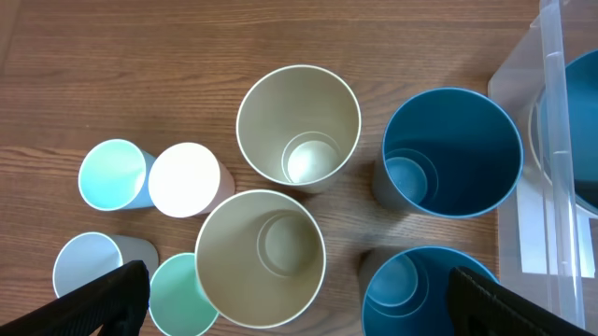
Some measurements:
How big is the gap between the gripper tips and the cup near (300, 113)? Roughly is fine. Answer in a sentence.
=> Measured at the fingertips, my distance to the cup near (300, 113) is 23 centimeters.
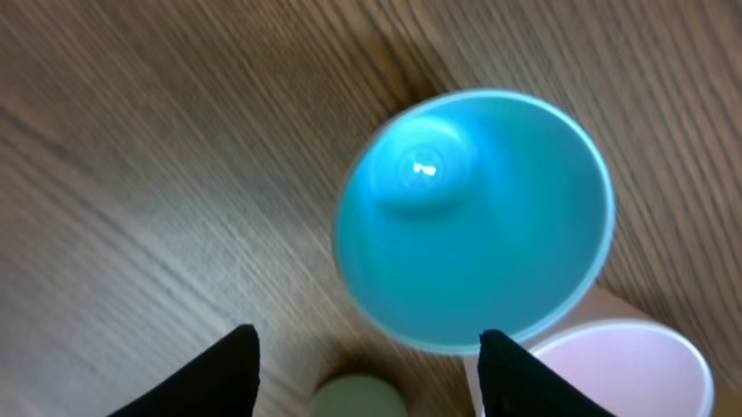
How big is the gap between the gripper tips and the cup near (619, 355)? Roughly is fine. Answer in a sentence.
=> Measured at the fingertips, my distance to the cup near (619, 355) is 8 centimeters.
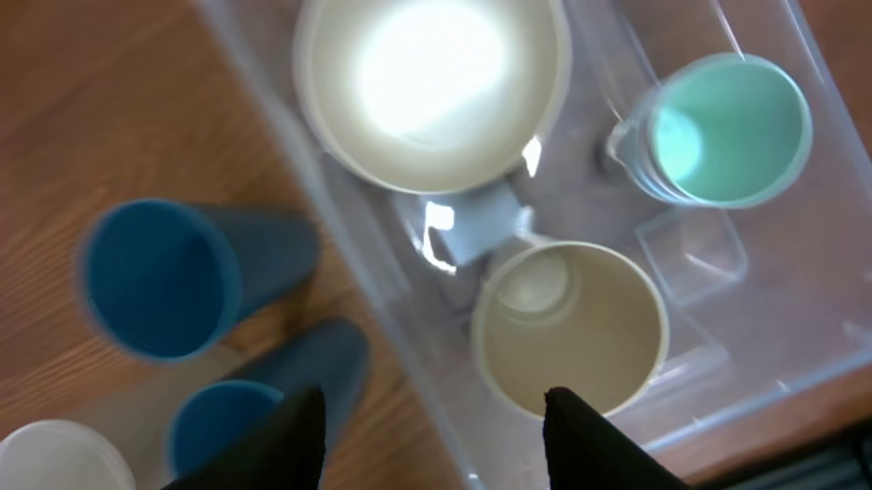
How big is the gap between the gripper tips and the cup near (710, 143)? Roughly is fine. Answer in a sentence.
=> Measured at the fingertips, my distance to the cup near (710, 143) is 29 centimeters.
